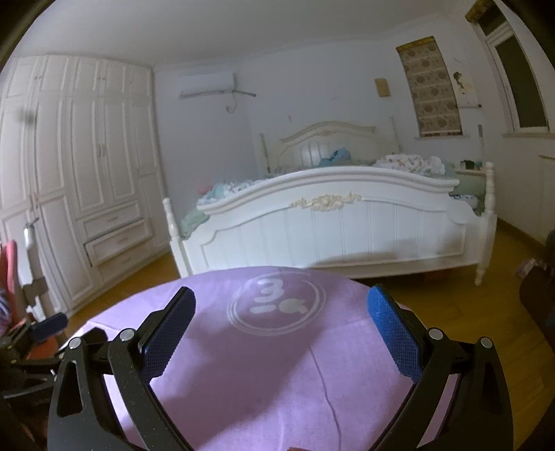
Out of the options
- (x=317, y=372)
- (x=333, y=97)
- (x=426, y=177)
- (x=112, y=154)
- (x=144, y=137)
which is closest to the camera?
(x=317, y=372)

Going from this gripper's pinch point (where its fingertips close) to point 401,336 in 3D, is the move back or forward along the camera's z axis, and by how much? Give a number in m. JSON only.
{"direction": "back", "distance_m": 0.059}

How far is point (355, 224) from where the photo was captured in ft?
3.23

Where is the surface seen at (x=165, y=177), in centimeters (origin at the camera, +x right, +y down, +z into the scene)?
(-152.5, -73.2, 257.5)

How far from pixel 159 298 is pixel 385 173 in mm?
936

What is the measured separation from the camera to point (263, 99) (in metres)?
2.80

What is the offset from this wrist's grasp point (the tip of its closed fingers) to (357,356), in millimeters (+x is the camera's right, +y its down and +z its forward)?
(84, 98, 63)

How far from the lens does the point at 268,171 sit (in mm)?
3107

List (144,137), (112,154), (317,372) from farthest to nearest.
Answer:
(144,137) → (112,154) → (317,372)

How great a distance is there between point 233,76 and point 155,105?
1.26m

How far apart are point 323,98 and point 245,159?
148.6 centimetres

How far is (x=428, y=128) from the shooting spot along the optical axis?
203.7cm

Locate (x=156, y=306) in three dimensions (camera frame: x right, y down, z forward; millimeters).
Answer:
(-228, 141, 339)

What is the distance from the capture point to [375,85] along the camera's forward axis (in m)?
2.26

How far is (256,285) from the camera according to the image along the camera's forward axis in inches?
14.68

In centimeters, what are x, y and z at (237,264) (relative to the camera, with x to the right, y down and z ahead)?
(-24.0, 19.5, 124.8)

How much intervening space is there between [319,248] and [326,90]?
8.400 ft

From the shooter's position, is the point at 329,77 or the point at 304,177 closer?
the point at 304,177

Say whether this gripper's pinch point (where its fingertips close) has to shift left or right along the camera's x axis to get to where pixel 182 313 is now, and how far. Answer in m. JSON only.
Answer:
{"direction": "left", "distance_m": 0.047}

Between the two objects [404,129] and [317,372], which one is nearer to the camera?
[317,372]

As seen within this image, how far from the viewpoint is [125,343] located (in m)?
0.06

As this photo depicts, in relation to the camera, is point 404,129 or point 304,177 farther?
point 404,129

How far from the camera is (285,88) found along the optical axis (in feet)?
8.71

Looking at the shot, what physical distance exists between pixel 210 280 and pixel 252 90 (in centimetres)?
330.0

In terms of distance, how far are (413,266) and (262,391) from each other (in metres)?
1.05

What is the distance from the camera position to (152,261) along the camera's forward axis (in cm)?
227.6

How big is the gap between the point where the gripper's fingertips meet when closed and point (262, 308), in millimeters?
198
